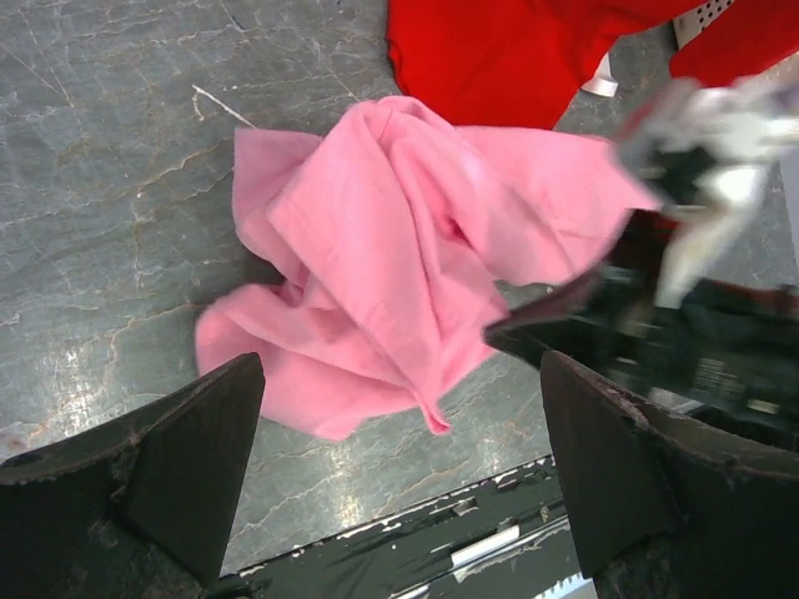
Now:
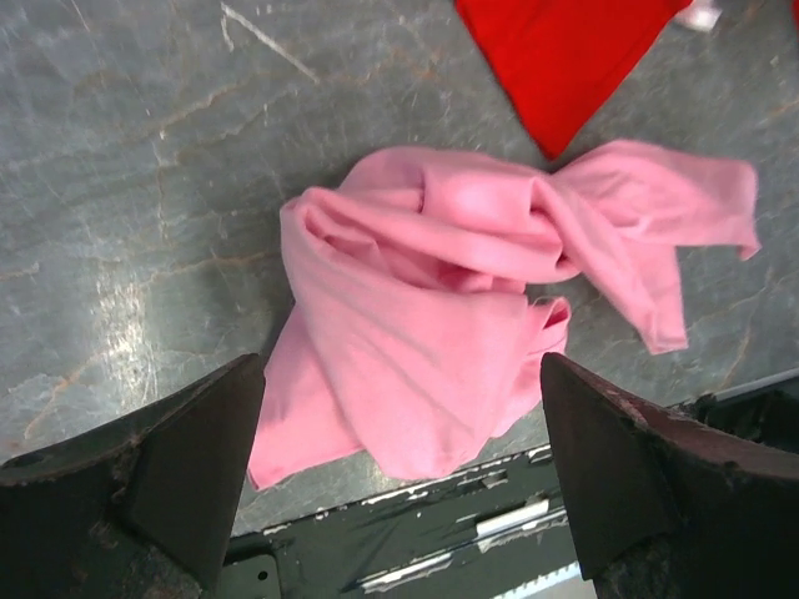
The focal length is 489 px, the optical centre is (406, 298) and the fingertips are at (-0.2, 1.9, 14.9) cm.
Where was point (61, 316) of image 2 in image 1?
[39, 363]
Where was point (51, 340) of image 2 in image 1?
[29, 386]
